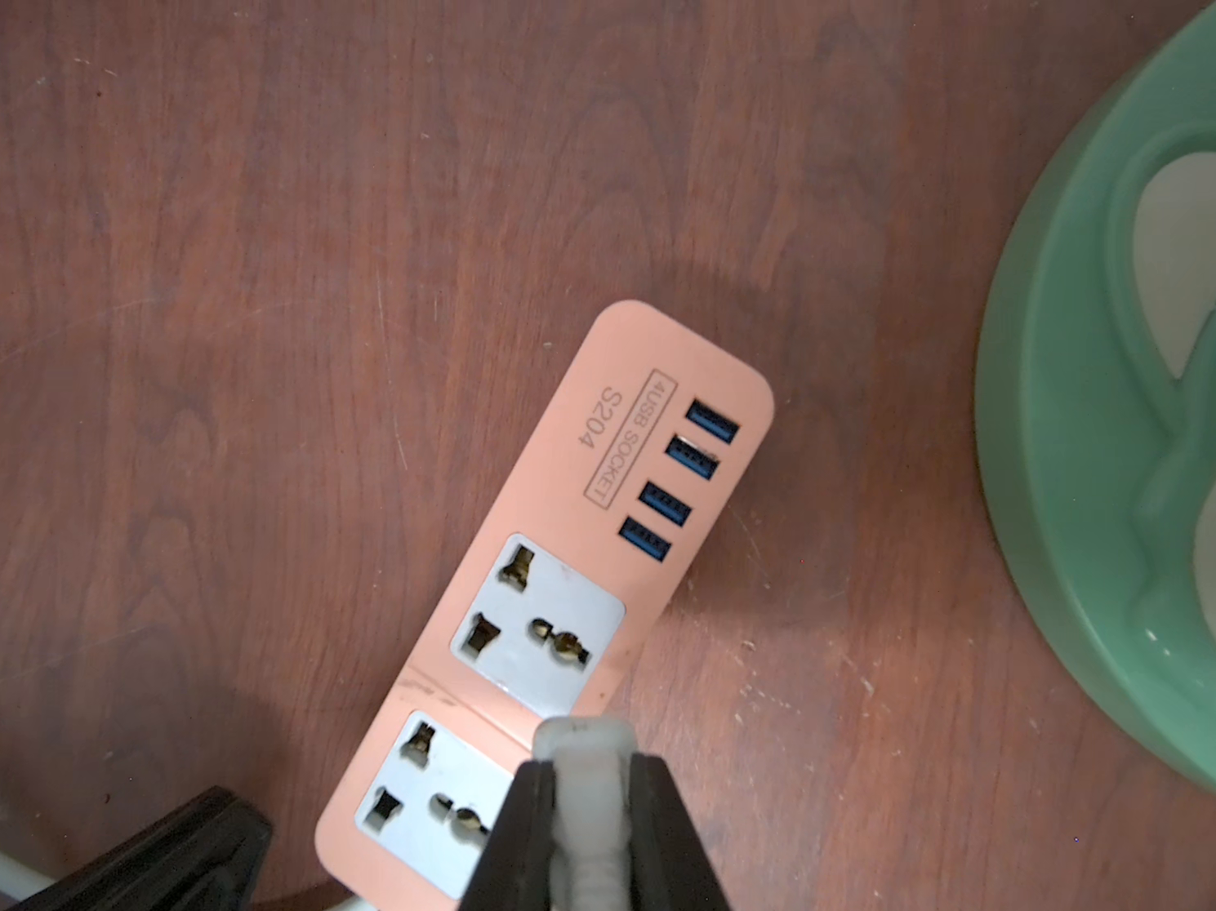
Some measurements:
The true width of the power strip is 52 mm.
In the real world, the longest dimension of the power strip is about 171 mm.
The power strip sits 144 mm from the camera.
